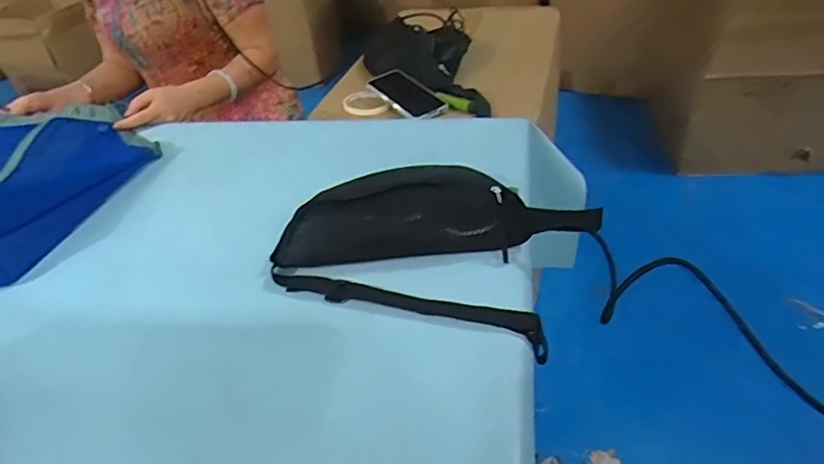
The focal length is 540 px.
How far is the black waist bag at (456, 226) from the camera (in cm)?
57.9
